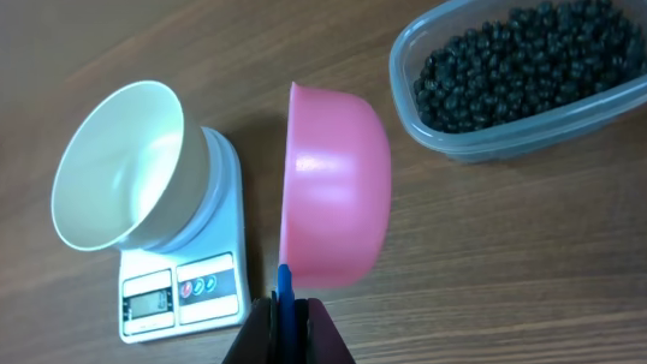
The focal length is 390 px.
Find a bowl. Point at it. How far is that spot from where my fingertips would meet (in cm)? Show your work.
Where the fingertips would meet: pixel (289, 318), depth ≈ 9.5 cm
Bowl: pixel (132, 171), depth ≈ 42.6 cm
Ahead = object depth − fingertip depth = 42.6 − 9.5 = 33.1 cm
Right of the fingertips ≈ -17.2 cm
Down from the fingertips ≈ -3.9 cm
Distance = √(ahead² + right² + down²) = √(33.1² + (-17.2)² + (-3.9)²) = 37.5 cm
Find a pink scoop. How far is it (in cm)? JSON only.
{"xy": [336, 209], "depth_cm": 10.2}
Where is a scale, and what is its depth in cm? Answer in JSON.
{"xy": [183, 287], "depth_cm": 36.7}
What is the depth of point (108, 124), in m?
0.41
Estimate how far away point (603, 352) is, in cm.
22.9
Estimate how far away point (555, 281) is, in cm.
25.2
